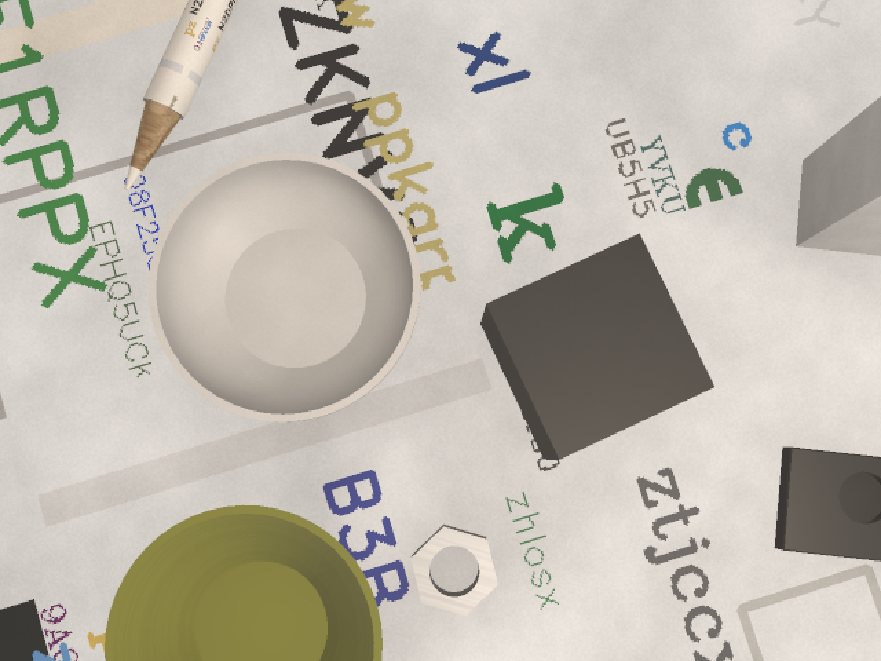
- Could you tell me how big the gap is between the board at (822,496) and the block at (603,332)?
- Roughly 39 mm.
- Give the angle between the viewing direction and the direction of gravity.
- Roughly 6 degrees.
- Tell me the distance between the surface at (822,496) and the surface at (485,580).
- Roughly 115 mm.
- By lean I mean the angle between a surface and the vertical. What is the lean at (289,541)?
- Roughly 27 degrees.
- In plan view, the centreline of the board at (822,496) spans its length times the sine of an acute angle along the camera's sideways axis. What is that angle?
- Roughly 83 degrees.
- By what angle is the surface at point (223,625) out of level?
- Roughly 0 degrees.
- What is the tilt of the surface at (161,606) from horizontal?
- Roughly 63 degrees.
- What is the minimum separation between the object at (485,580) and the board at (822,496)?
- Roughly 95 mm.
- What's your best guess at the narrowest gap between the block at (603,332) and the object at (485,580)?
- Roughly 33 mm.
